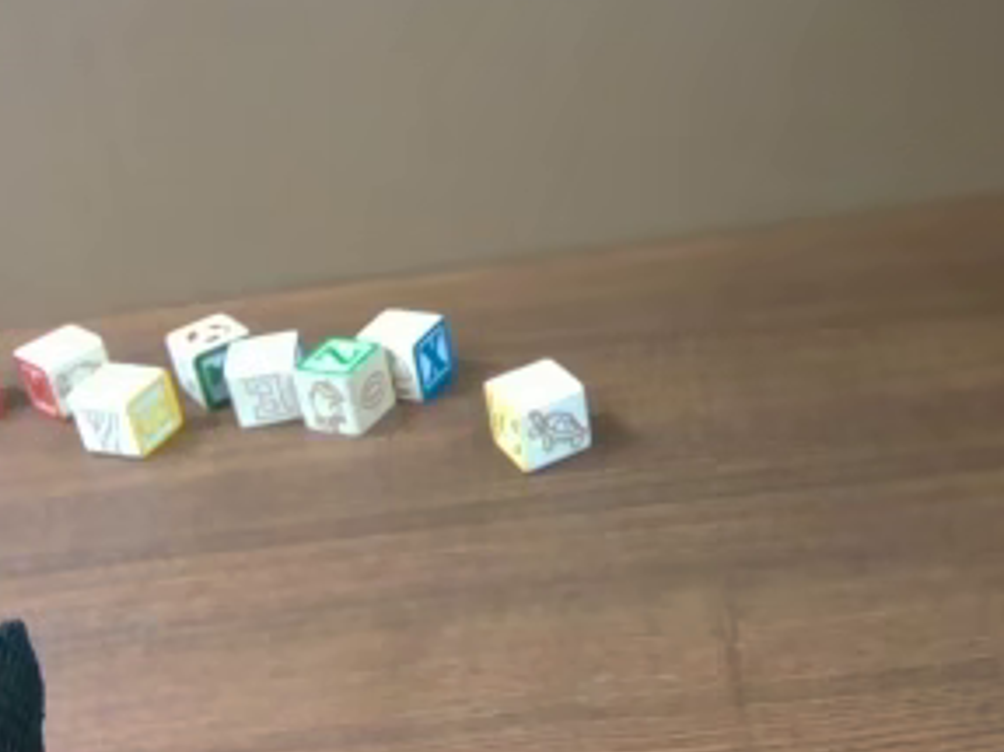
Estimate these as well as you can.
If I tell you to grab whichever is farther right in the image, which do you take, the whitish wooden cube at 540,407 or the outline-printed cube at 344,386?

The whitish wooden cube.

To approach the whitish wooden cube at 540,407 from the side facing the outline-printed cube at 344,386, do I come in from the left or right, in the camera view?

Left.

